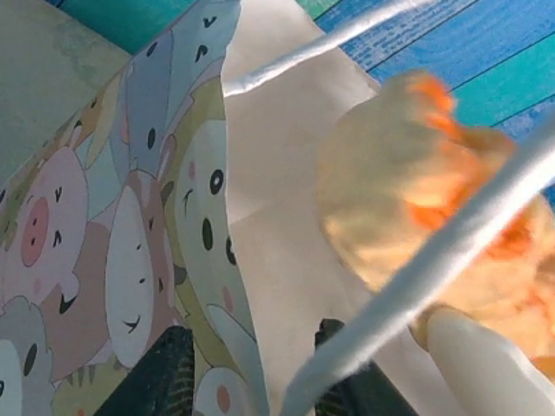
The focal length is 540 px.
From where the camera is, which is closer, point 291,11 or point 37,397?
point 37,397

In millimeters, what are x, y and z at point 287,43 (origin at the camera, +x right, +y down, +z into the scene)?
(3, -57, 182)

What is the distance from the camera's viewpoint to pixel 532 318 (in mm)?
147

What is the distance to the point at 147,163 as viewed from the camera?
0.455ft

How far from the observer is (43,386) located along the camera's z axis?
0.153m

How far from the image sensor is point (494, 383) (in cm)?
14.0

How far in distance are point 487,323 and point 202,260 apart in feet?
0.260

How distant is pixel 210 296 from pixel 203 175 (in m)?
0.026

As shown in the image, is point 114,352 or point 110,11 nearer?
point 114,352

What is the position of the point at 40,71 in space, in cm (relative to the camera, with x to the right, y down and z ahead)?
(-19.2, -11.0, 41.5)

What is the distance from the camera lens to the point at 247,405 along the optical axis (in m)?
0.093

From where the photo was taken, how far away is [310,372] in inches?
3.21

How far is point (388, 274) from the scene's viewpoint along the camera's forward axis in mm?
139

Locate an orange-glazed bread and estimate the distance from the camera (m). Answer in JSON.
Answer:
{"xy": [441, 207], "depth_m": 0.129}

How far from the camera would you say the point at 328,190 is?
5.60 inches

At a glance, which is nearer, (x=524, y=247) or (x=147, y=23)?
(x=524, y=247)

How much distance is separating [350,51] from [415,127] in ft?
1.469

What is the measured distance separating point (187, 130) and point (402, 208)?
0.055m
